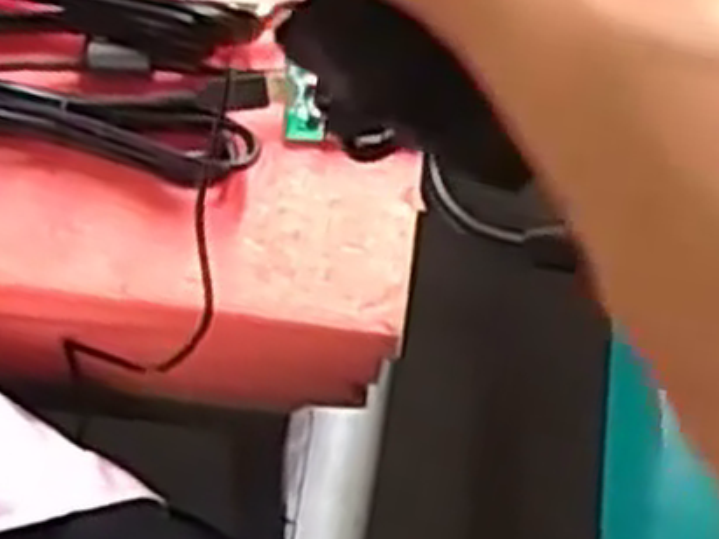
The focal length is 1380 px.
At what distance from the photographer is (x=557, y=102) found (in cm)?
23.6

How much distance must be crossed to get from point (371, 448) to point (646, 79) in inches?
37.30

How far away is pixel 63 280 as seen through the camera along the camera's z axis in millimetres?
562

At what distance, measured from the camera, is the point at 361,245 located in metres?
0.579

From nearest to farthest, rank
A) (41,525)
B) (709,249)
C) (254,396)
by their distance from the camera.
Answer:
(709,249), (41,525), (254,396)

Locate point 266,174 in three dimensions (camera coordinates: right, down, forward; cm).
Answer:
(-4.0, -4.1, 59.6)

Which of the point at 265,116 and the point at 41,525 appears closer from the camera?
the point at 41,525

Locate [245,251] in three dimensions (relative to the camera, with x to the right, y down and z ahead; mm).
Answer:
(-47, -8, 574)

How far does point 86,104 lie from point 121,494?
16.6 cm

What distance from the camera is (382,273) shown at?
572mm

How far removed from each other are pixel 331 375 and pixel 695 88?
0.415 m

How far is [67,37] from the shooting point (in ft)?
2.003

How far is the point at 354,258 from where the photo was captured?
575 millimetres

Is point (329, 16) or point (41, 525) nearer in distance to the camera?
point (329, 16)

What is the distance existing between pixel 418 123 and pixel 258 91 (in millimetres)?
304

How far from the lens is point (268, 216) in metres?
0.586

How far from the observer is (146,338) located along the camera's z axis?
23.44 inches

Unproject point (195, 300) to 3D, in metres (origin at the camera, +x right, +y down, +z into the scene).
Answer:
(-0.067, 0.013, 0.563)

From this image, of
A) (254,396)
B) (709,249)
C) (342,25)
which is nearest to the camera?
(709,249)

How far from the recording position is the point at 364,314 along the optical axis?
564 mm

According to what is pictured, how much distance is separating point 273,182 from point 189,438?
0.152m

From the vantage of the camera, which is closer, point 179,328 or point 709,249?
point 709,249

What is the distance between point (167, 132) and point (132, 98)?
0.027m
